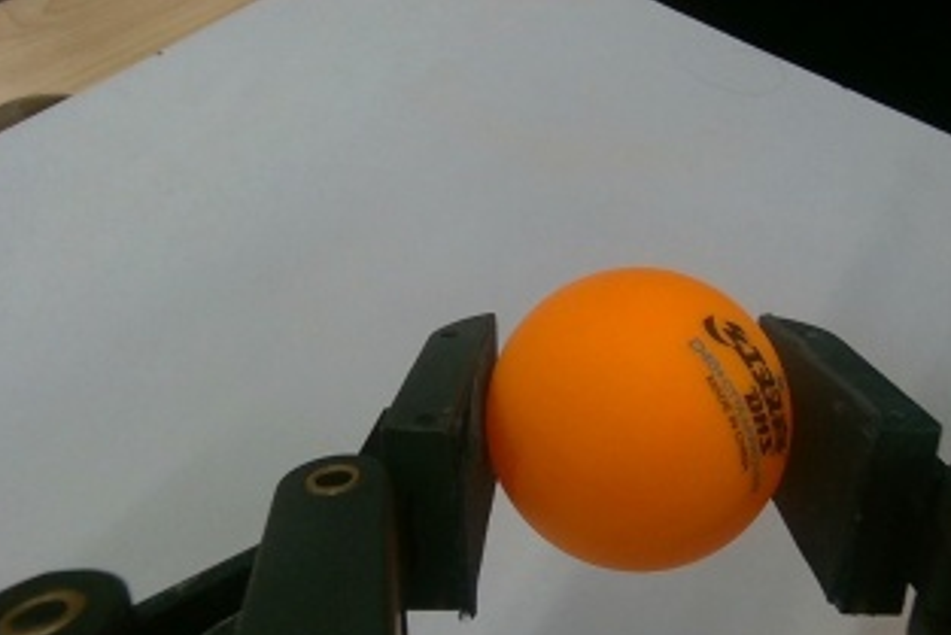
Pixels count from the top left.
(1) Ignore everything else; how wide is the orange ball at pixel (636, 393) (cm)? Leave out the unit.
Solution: 4.0
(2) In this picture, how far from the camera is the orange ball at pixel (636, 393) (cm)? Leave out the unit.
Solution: 8.1
